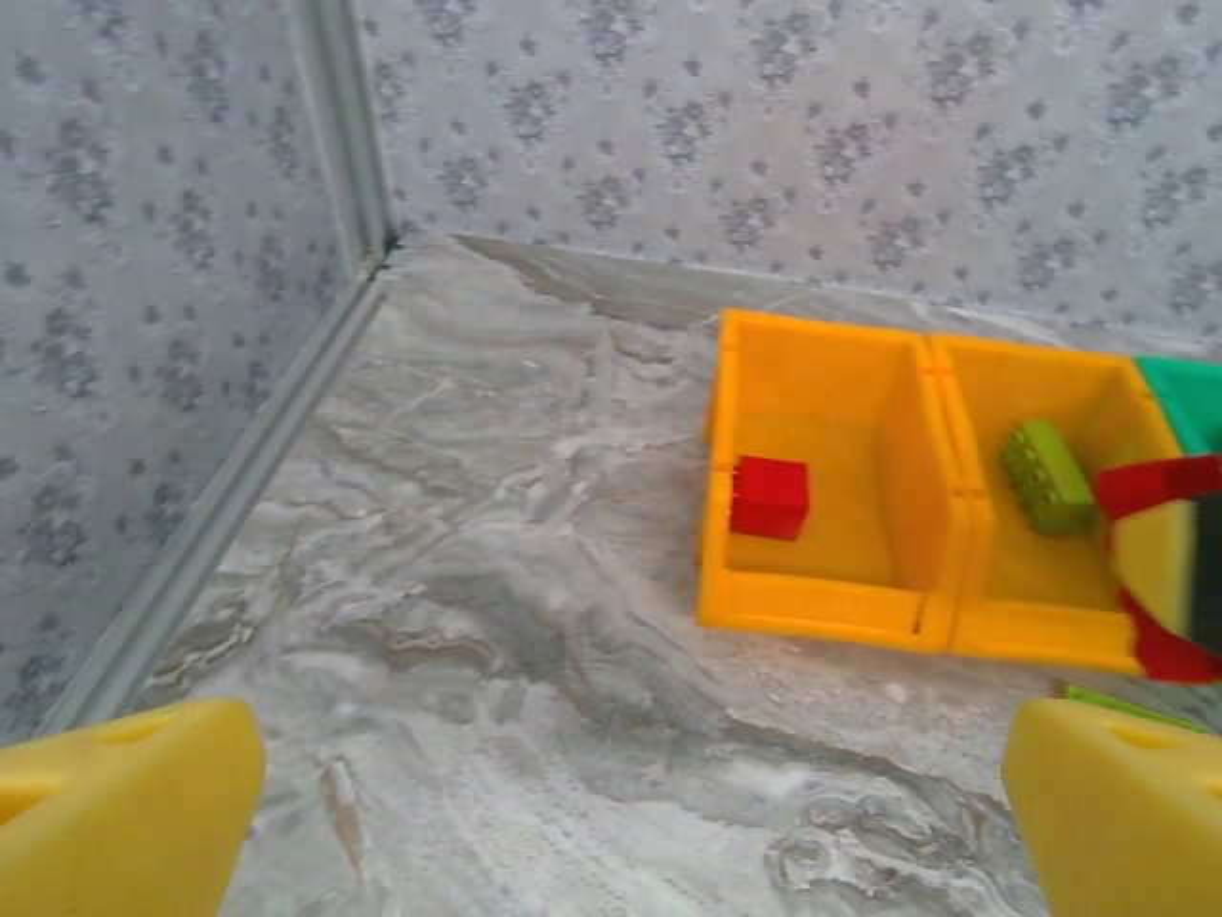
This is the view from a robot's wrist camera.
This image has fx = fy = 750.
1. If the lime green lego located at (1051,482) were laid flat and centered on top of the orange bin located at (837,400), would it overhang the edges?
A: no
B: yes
A
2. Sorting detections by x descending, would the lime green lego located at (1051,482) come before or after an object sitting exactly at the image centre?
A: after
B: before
B
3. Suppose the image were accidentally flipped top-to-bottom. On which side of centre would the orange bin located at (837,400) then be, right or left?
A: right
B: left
A
